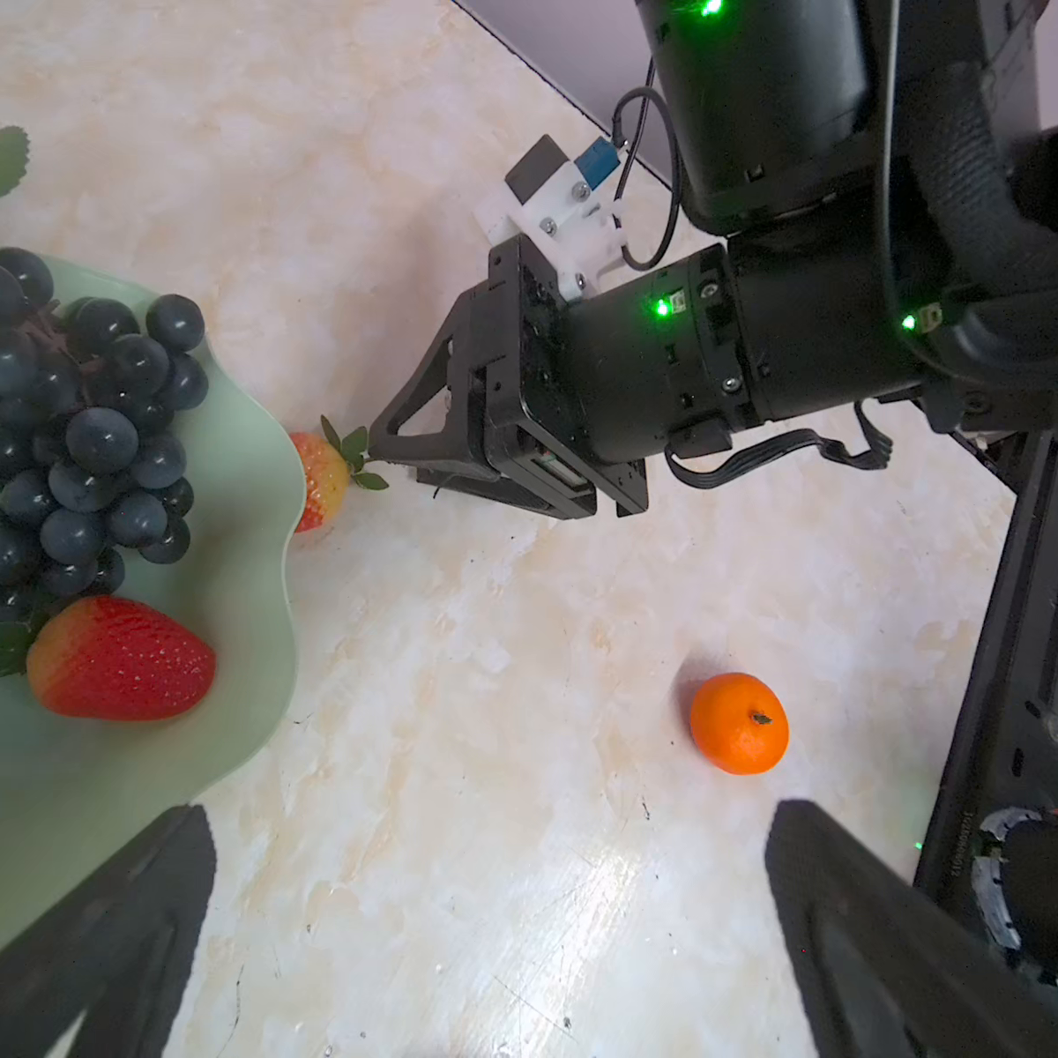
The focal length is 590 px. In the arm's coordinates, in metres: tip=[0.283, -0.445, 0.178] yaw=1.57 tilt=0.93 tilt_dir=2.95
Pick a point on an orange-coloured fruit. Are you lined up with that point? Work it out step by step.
Orange-coloured fruit: at (737, 721)
Going straight down, the gripper lands at: (376, 821)
Error right in the image ~ 0.156 m
Error up in the image ~ 0.037 m
Image right, in the arm's axes = (cos(yaw), sin(yaw)) = (cos(1.57), sin(1.57)) = (0.001, 1.000)
Image up, in the arm's axes = (-sin(yaw), cos(yaw)) = (-1.000, 0.001)
Move = error right * image right + error up * image up = 0.156 * (0.001, 1.000) + 0.037 * (-1.000, 0.001) = (-0.037, 0.156) m
New position = tip + move = (0.283, -0.445) + (-0.037, 0.156) = (0.246, -0.289) m
Distance to move = sqrt((-0.037)**2 + 0.156**2) = 0.160 m
Lined up (within 0.02 m)? 0.160 >= 0.02, so no
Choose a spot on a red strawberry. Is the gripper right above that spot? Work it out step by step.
Red strawberry: at (120, 663)
Going straight down, the gripper lands at: (376, 821)
Error right in the image ~ -0.093 m
Error up in the image ~ 0.047 m
Image right, in the arm's axes = (cos(yaw), sin(yaw)) = (cos(1.57), sin(1.57)) = (0.001, 1.000)
Image up, in the arm's axes = (-sin(yaw), cos(yaw)) = (-1.000, 0.001)
Move = error right * image right + error up * image up = -0.093 * (0.001, 1.000) + 0.047 * (-1.000, 0.001) = (-0.047, -0.093) m
New position = tip + move = (0.283, -0.445) + (-0.047, -0.093) = (0.236, -0.538) m
Distance to move = sqrt((-0.047)**2 + (-0.093)**2) = 0.104 m
Lined up (within 0.02 m)? 0.104 >= 0.02, so no
